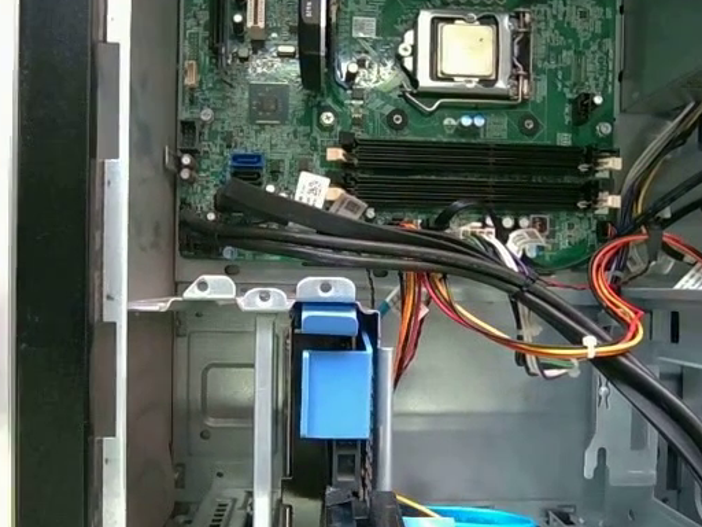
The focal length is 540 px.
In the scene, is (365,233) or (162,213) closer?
(365,233)

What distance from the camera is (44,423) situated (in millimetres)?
135

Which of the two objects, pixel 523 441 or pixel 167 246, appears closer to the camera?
pixel 167 246

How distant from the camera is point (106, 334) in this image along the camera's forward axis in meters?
0.144

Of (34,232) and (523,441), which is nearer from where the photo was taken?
(34,232)

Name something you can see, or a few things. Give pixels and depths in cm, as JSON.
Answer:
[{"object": "metal drive cage", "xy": [222, 372], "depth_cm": 30.6}, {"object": "bare processor socket", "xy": [464, 48], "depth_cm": 30.7}, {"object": "disk", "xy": [333, 384], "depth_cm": 15.8}, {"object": "motherboard", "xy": [440, 98], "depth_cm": 30.9}]

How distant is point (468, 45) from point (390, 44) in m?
0.043

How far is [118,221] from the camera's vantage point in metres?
0.146

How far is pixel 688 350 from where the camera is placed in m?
0.249

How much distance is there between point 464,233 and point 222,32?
170 mm

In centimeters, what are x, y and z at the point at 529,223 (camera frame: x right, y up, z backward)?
(9.8, 2.2, -30.3)

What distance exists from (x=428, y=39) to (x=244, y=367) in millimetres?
210

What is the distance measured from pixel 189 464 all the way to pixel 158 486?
1.81 inches

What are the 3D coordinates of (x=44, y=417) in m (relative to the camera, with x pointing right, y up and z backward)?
(-0.080, -0.040, -0.135)

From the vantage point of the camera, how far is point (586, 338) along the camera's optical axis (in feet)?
0.734

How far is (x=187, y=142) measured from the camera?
0.967ft

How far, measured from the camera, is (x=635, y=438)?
266mm

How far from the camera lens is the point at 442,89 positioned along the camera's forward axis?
306 mm
